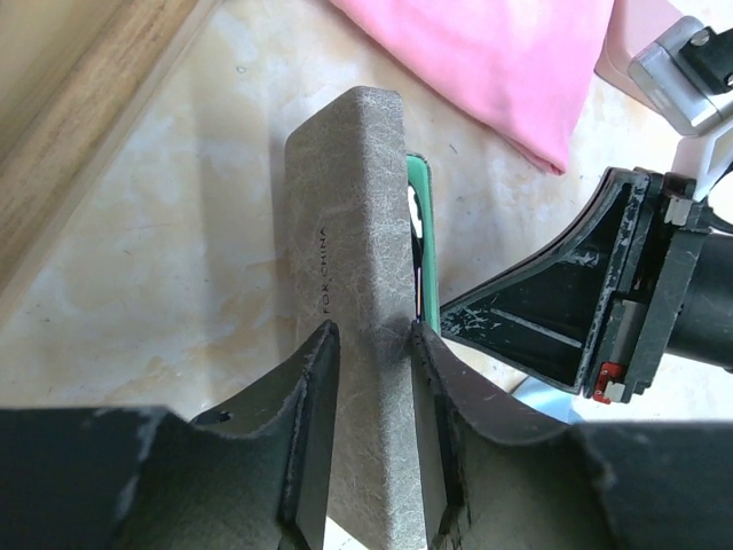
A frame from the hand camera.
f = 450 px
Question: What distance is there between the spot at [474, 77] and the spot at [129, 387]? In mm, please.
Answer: 239 millimeters

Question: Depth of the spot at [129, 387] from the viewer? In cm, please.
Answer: 18.0 centimeters

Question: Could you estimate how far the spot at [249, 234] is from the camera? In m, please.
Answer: 0.207 meters

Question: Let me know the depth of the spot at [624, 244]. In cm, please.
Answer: 17.8 centimeters

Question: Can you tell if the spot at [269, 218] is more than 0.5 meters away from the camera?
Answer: nope

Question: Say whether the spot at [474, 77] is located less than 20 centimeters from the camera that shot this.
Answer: nope

